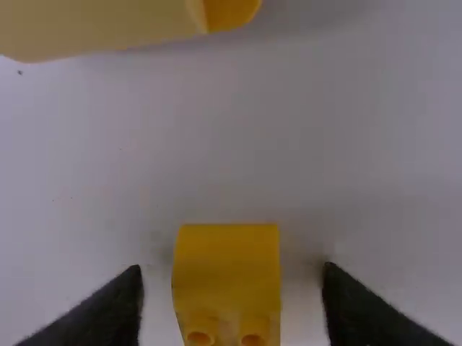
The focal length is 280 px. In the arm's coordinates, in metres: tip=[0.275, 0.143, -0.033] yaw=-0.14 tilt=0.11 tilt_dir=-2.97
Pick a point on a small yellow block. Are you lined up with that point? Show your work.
Small yellow block: pixel (225, 267)
Where the gripper would land: (233, 279)
Error right in the image ≈ -0.001 m
Error up in the image ≈ 0.016 m
Image right, in the arm's axes = (cos(yaw), sin(yaw)) = (cos(-0.14), sin(-0.14)) = (0.990, -0.140)
Image up, in the arm's axes = (-sin(yaw), cos(yaw)) = (0.140, 0.990)
Move = error right × image right + error up × image up = -0.001 × (0.990, -0.140) + 0.016 × (0.140, 0.990) = (0.001, 0.016) m
Target = tip + move = (0.275, 0.143) + (0.001, 0.016) = (0.276, 0.159) m
Distance to move = √(0.001² + 0.016²) = 0.016 m
Lined up (within 0.02 m)? 0.016 < 0.02, so yes
